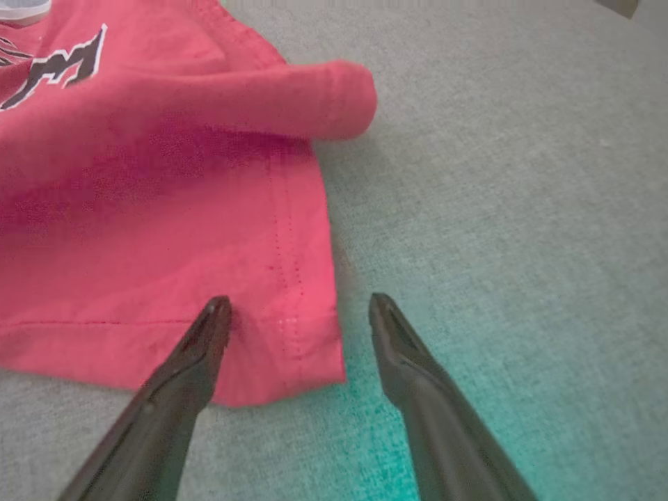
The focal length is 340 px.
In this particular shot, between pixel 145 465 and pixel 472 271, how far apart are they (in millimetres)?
111

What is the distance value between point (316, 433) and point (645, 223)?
14.0 centimetres

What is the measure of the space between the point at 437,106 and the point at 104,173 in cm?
14.9

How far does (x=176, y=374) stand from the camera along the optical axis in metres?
0.07

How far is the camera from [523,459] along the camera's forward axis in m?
0.10

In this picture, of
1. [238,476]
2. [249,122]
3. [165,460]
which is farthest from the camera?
[249,122]

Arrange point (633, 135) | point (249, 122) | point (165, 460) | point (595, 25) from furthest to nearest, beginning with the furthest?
1. point (595, 25)
2. point (633, 135)
3. point (249, 122)
4. point (165, 460)

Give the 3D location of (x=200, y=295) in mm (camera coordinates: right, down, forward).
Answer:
(-47, 15, 114)

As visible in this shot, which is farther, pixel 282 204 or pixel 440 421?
pixel 282 204

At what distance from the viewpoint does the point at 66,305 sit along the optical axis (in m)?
0.11

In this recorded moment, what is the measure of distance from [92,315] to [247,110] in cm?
9.3

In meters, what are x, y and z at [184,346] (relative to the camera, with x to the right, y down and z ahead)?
(-0.038, 0.024, 0.082)

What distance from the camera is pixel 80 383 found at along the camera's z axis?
0.331 ft

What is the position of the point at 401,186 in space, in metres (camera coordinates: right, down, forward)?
(0.026, -0.025, 0.142)

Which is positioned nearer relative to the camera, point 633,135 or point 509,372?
point 509,372

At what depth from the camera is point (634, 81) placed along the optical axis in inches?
7.30

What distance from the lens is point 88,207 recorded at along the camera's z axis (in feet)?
0.43

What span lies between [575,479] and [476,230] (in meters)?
0.08

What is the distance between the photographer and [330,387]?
0.10 meters

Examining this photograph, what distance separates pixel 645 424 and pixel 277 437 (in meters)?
0.11

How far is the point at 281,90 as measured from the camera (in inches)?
4.94

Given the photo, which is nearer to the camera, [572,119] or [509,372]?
[509,372]

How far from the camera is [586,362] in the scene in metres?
0.11
